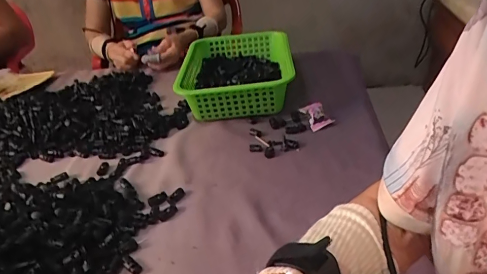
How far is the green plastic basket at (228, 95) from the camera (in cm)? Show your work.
Endpoints: (176, 76), (295, 75)
True size ≈ 25.1 cm
Size in pixels = √((295 − 176)² + (76 − 75)²) = 119 px
Focal length ≈ 400 px
Depth = focal length × true size ÷ size in pixels = 400 × 25.1 ÷ 119 = 84.4 cm
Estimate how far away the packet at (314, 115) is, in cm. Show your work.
Endpoints: (309, 104), (324, 127)
True size ≈ 4.9 cm
Size in pixels = √((324 − 309)² + (127 − 104)²) = 27 px
Depth = focal length × true size ÷ size in pixels = 400 × 4.9 ÷ 27 = 72.6 cm
